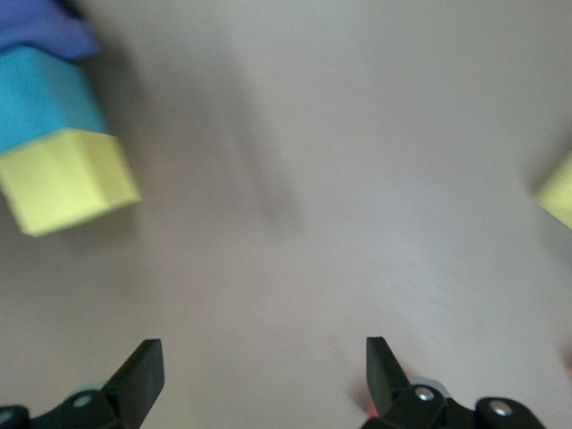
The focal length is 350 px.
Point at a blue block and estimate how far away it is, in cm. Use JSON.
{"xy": [46, 97], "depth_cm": 23.8}
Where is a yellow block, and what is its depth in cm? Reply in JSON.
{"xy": [66, 178], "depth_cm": 24.6}
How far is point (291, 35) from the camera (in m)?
0.278
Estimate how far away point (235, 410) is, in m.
0.335
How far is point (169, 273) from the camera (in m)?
0.315
